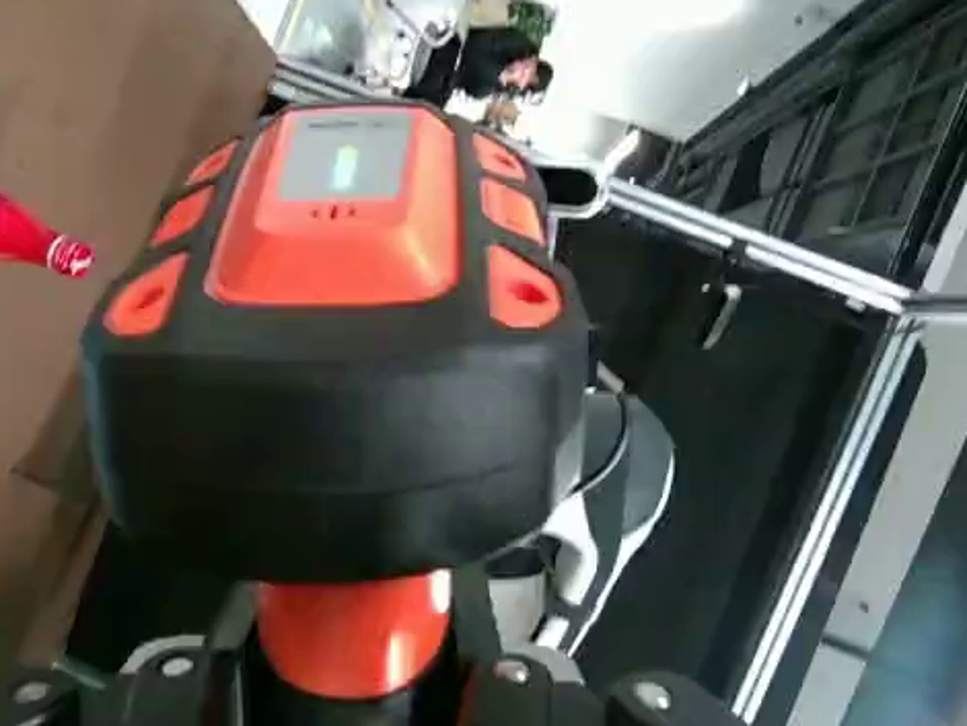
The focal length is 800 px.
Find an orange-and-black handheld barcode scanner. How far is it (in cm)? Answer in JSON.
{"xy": [336, 352], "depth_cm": 9.0}
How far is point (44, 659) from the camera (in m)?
1.358
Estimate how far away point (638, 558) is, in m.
1.351
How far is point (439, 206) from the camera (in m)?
0.115
